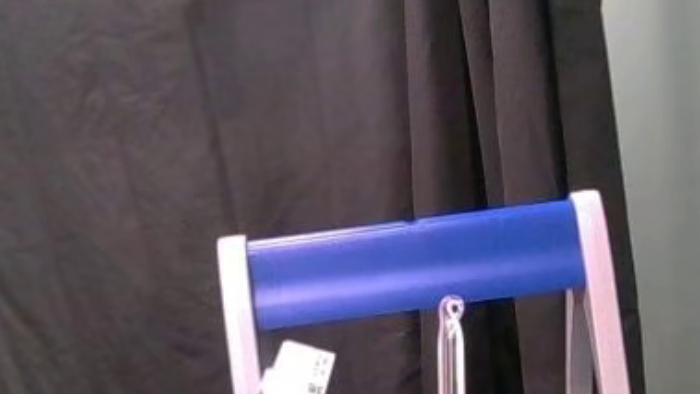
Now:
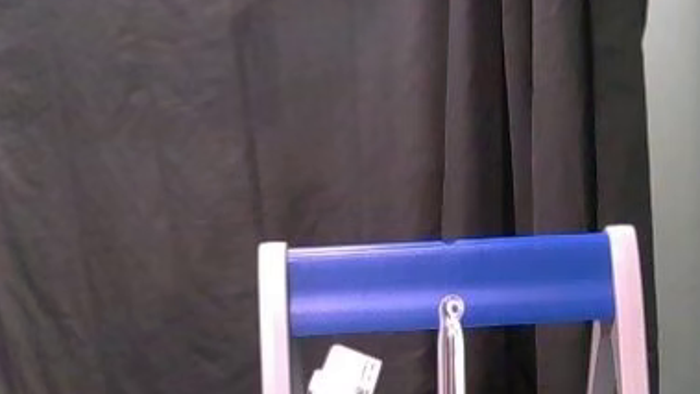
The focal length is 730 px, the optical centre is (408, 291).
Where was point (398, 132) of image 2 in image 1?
[362, 112]
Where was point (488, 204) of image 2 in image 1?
[458, 177]
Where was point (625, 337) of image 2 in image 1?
[597, 303]
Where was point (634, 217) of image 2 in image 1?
[604, 179]
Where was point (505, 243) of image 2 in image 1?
[469, 218]
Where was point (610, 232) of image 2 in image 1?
[574, 198]
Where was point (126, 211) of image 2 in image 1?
[94, 214]
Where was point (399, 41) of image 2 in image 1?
[356, 19]
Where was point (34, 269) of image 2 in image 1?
[6, 279]
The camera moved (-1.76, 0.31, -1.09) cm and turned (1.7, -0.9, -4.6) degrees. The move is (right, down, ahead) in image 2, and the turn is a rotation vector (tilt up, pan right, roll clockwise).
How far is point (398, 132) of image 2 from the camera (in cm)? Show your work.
Same point in image 1: (362, 112)
Lens distortion: small
Corrected for the turn = (362, 112) rotated by (-1.7, 0.9, 4.6) degrees = (387, 132)
Disparity in x = 387 - 398 = -11 px
Pixels from centre = 387 - 408 = -21 px
Depth = (focal length × move right - pixels from centre × move ahead) / disparity = (730 × (-1.76) - (-21) × (-1.09)) / (-11) = (-1284.8 - 22.89) / (-11) = -1307.69 / (-11) = 118.9 cm
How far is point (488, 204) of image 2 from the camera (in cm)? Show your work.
Same point in image 1: (458, 177)
Lens distortion: small
Corrected for the turn = (458, 177) rotated by (-1.7, 0.9, 4.6) degrees = (477, 204)
Disparity in x = 477 - 488 = -11 px
Pixels from centre = 477 - 408 = 69 px
Depth = (focal length × move right - pixels from centre × move ahead) / disparity = (730 × (-1.76) - 69 × (-1.09)) / (-11) = (-1284.8 - (-75.21)) / (-11) = -1209.59 / (-11) = 110.0 cm
